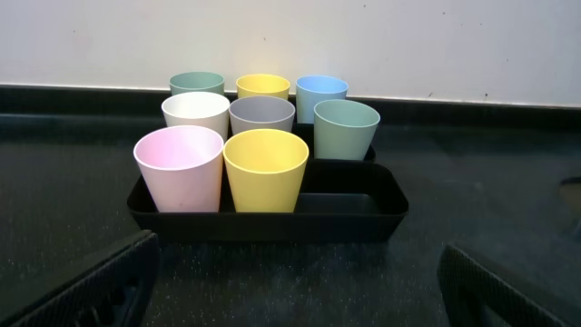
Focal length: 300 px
Imagine someone sliding the grey cup at pixel column 257, row 112 over to the black tray at pixel column 351, row 203. Right or left, in the image?
Answer: Right
The pink cup at pixel column 178, row 151 stays put; if you carried the black tray at pixel column 351, row 203 there, would you move it right or left across the image?
Answer: Left
To get the pink cup at pixel column 178, row 151 to the black tray at pixel column 351, row 203, which way does it have to go in the frame: down or up?
Answer: Down
